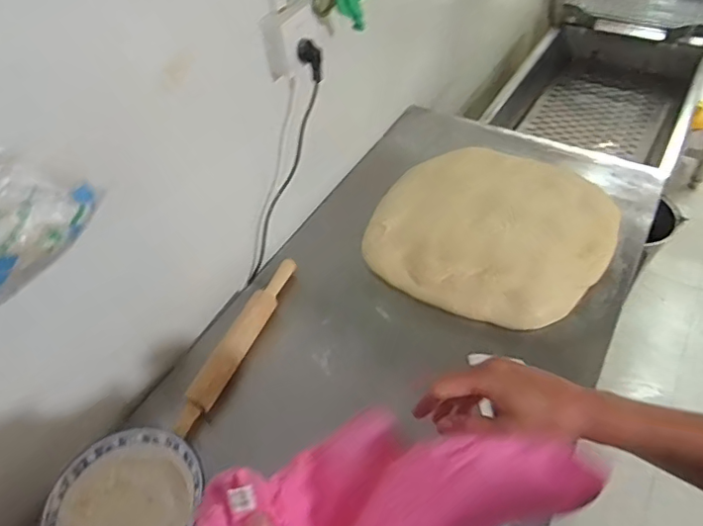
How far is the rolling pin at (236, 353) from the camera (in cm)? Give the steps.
Edge pixels: (290, 259), (176, 434)
True size ≈ 34.2 cm
Apparent size = √((290 − 176)² + (434 − 259)²) = 209 px
Focal length ≈ 550 px
Depth = focal length × true size / apparent size = 550 × 34.2 / 209 = 90.0 cm
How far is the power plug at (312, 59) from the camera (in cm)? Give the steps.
Edge pixels: (297, 43), (322, 78)
True size ≈ 6.7 cm
Apparent size = √((322 − 297)² + (78 − 43)²) = 43 px
Depth = focal length × true size / apparent size = 550 × 6.7 / 43 = 85.7 cm
